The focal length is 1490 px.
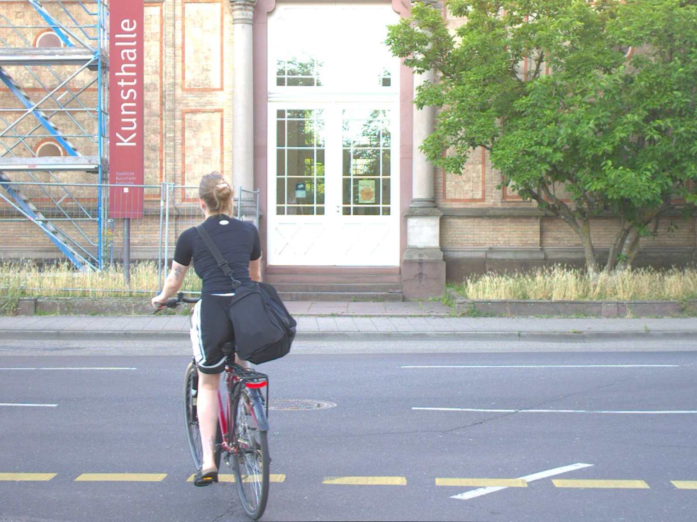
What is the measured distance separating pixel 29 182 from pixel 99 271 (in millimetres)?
1950

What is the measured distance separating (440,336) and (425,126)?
7.62 metres

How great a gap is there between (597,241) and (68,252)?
1042cm

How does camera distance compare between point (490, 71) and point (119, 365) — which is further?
point (490, 71)

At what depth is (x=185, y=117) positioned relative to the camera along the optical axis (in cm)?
2961

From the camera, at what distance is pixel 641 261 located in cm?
2657

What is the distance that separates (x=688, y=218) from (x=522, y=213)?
10.8ft

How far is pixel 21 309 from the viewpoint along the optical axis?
994 inches

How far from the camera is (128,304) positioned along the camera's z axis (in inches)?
997

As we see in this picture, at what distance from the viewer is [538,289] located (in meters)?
25.8

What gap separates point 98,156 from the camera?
29.6 metres

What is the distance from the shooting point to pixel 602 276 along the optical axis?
2599 centimetres

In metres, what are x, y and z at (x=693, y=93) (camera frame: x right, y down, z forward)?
(5.63, -2.72, 24.30)

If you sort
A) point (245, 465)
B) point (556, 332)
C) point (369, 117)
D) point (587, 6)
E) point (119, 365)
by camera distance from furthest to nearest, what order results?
point (369, 117), point (587, 6), point (556, 332), point (119, 365), point (245, 465)

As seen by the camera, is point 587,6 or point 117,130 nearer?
point 587,6

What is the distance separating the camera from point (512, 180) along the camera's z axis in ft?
96.7

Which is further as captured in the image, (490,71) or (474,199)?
(474,199)

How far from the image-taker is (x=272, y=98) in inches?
1165

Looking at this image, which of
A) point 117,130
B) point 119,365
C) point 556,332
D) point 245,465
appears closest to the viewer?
point 245,465

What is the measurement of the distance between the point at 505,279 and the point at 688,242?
223 inches

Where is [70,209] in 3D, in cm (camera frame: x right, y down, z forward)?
(-551, -102, 2962)

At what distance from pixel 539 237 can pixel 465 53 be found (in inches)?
209

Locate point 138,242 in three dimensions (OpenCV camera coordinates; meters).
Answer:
(-3.70, -0.33, 26.28)
